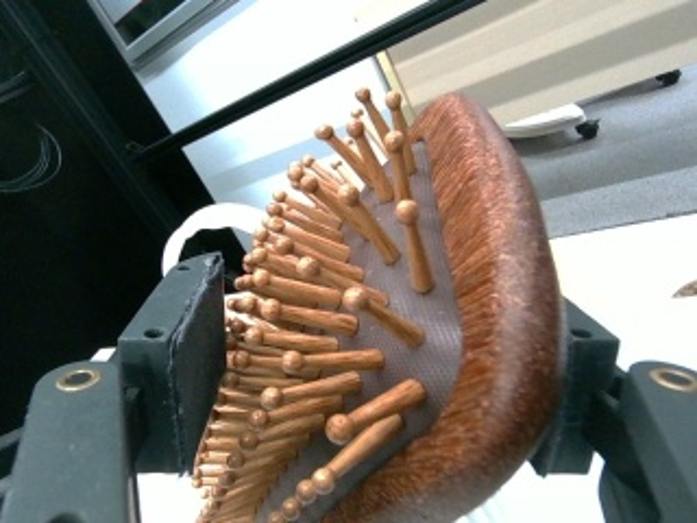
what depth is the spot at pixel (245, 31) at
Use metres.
1.268

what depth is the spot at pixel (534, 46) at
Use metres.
1.144

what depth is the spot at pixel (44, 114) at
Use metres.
1.259

